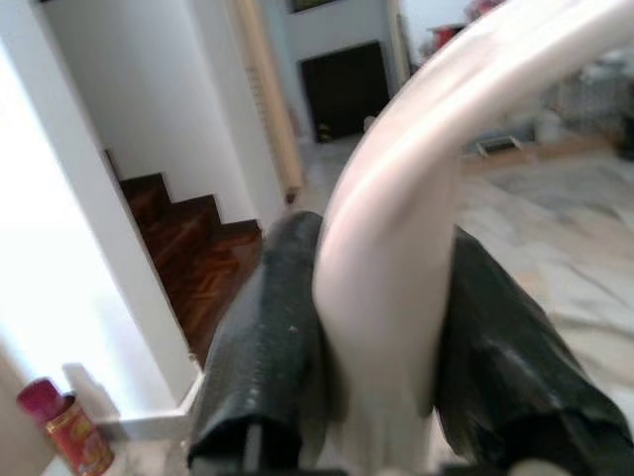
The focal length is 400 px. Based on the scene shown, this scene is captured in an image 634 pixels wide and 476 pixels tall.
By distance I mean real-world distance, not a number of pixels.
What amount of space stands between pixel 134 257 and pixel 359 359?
43.07 inches

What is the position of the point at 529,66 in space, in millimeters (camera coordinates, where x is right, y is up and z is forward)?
(31, 24, 59)

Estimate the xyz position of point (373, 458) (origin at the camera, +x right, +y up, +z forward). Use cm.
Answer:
(1.0, -4.0, 7.2)

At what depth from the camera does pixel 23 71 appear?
82.6 cm

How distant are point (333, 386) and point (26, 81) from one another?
3.370 ft

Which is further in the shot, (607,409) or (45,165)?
(45,165)

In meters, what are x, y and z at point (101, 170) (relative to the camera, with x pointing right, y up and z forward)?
(-0.528, 0.150, 0.979)

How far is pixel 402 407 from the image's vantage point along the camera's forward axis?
0.216 ft

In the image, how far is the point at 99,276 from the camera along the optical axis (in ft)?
3.192

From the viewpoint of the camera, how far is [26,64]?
2.741ft

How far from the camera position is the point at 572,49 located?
5.8 cm

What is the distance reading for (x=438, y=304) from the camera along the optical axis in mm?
60

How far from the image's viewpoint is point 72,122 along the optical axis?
92.0 cm

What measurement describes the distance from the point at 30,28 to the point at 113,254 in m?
0.513

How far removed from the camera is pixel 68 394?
41.26 inches

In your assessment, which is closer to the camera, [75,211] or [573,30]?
[573,30]

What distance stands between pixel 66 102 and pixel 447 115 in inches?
42.07

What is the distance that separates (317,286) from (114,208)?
42.06 inches

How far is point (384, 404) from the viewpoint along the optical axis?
0.065 metres

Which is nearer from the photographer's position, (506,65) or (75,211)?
(506,65)

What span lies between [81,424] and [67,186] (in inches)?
24.41
